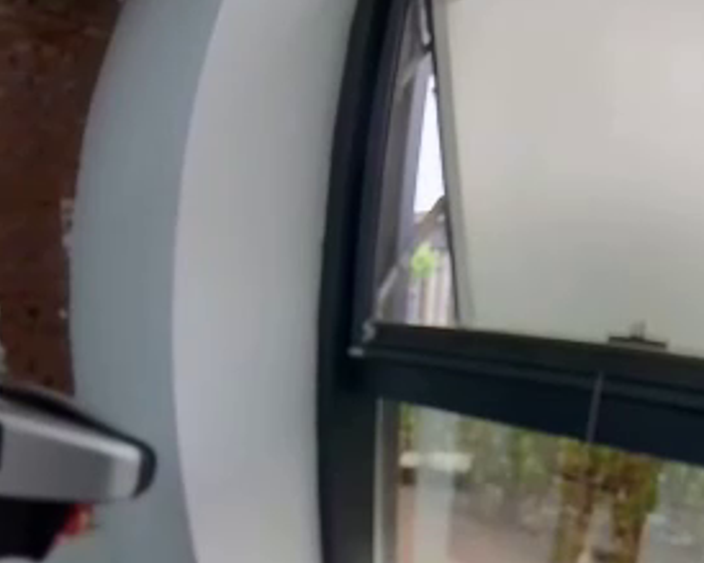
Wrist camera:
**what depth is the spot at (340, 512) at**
Approx. 65.3cm

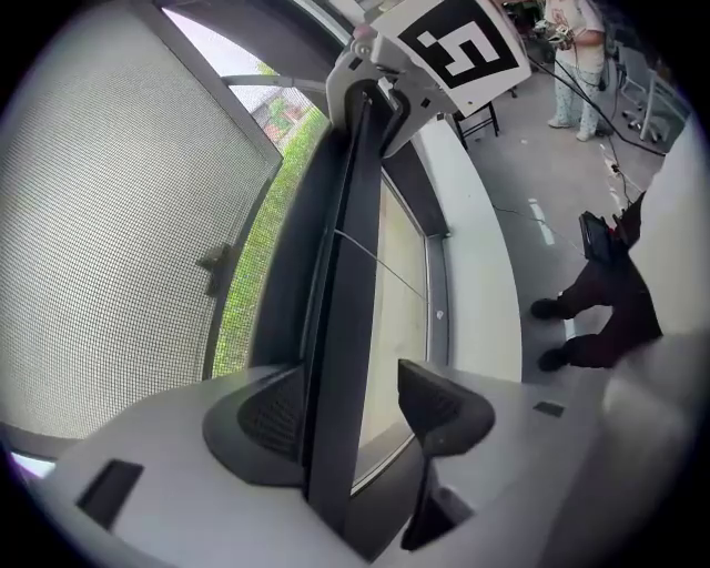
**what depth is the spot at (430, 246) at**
Approx. 77.7cm

